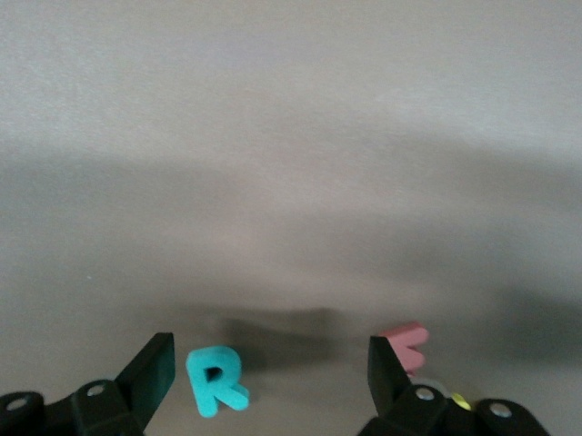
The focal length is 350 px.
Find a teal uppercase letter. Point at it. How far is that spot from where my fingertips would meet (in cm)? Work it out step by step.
Where the fingertips would meet: at (271, 355), depth ~ 16.4 cm
Teal uppercase letter: at (215, 368), depth ~ 18.1 cm
Forward = object depth - fingertip depth = 18.1 - 16.4 = 1.7 cm
Right of the fingertips ~ -3.0 cm
Down from the fingertips ~ 1.3 cm
Straight-line distance = sqrt(forward**2 + right**2 + down**2) = sqrt(1.7**2 + (-3.0)**2 + 1.3**2) = 3.7 cm
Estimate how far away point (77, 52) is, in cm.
15.4
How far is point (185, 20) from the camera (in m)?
0.155
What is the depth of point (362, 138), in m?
0.170
